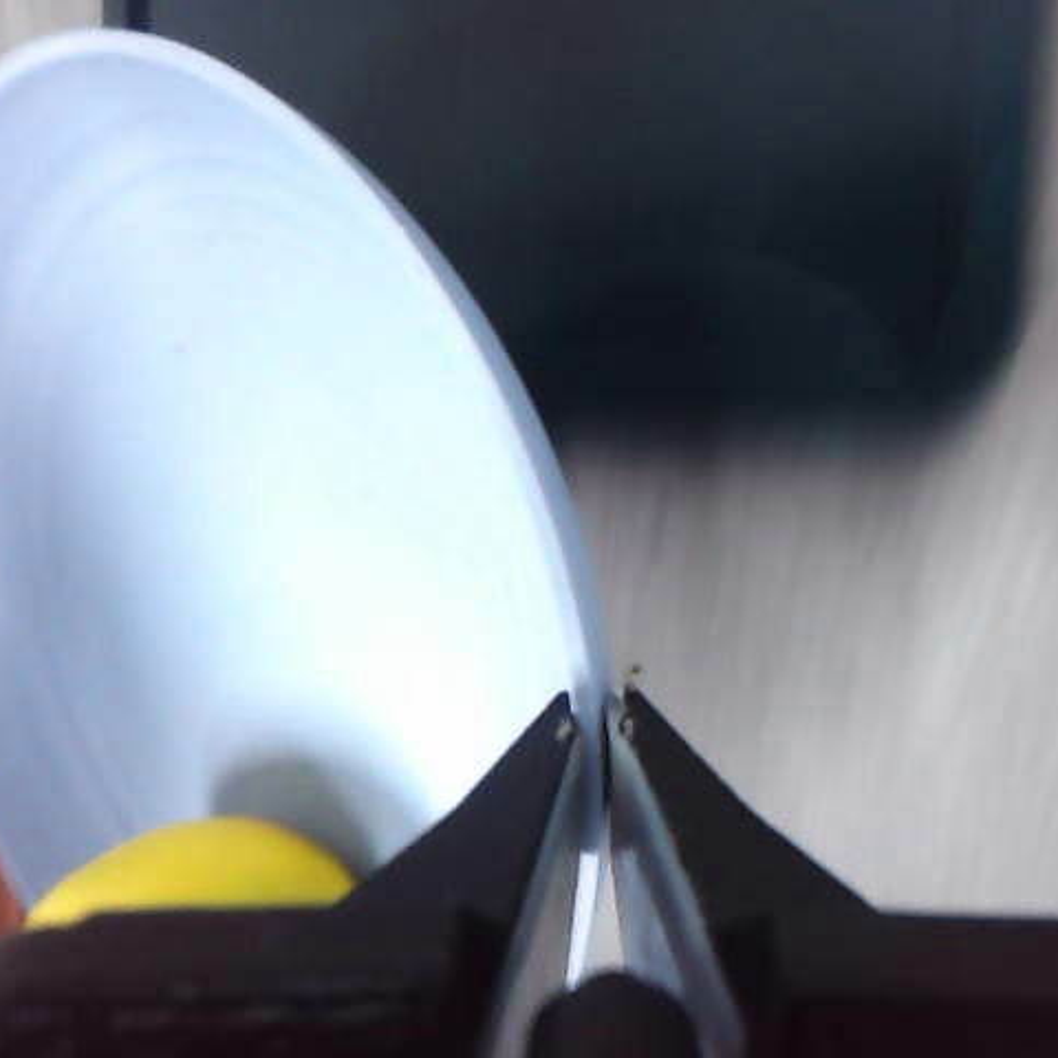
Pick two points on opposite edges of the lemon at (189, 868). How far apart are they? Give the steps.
Physical size: about 4.8 cm
Endpoints: (65, 879), (335, 856)
Apparent size = sqrt((335 - 65)^2 + (879 - 856)^2) = 271 px
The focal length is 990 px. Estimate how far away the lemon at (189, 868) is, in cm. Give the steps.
Depth = focal length * physical size / apparent size = 990 * 4.8 / 271 = 17.5 cm
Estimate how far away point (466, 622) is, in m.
0.164
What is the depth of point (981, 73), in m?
0.182
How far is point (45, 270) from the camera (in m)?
0.185
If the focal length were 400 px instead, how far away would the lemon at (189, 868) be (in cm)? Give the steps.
Depth = focal length * physical size / apparent size = 400 * 4.8 / 271 = 7.1 cm
